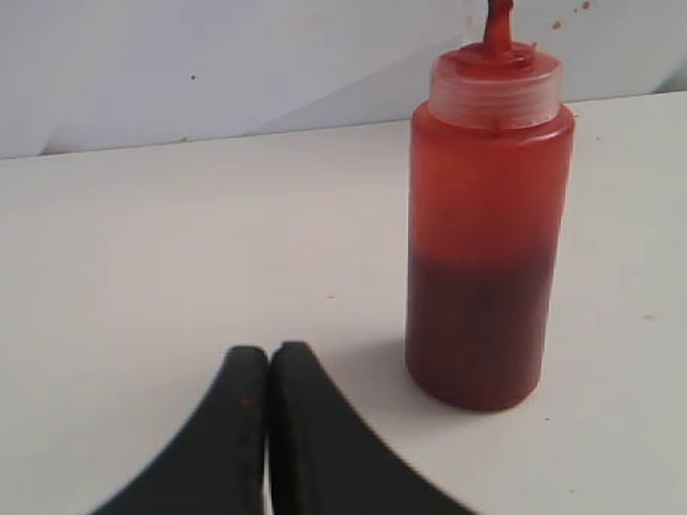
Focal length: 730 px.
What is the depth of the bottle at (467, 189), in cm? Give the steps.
Real size ≈ 6.7 cm
Endpoints: (410, 184), (565, 198)
Size in pixels = √((565 - 410)² + (198 - 184)²) = 156 px
Distance from the camera = focal length × real size / size in pixels = 730 × 6.7 / 156 = 31.4 cm
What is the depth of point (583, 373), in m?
0.389
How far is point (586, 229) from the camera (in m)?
0.512
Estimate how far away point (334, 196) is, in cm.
58.1
